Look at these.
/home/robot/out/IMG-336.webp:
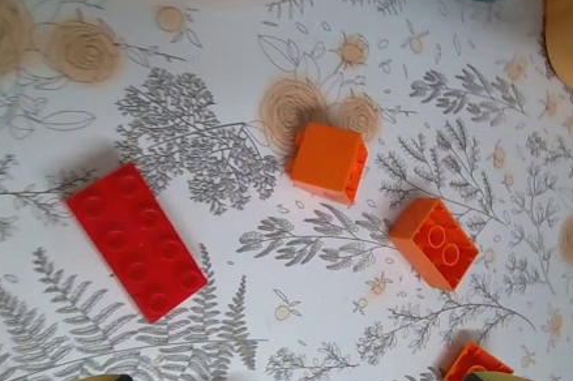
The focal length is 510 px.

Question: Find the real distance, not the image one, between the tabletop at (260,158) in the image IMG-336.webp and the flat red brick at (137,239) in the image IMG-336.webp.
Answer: Estimated: 78 millimeters.

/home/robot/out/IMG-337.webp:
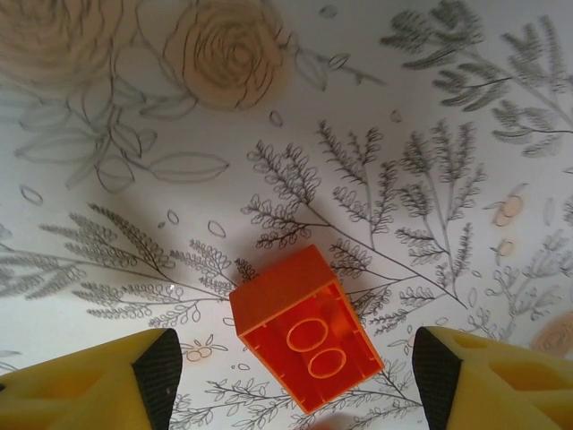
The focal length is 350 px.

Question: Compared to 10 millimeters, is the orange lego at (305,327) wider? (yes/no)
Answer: yes

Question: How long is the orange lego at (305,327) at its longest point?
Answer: Estimated 50 millimeters.

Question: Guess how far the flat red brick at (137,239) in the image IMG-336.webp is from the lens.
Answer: Estimated at 213 millimeters.

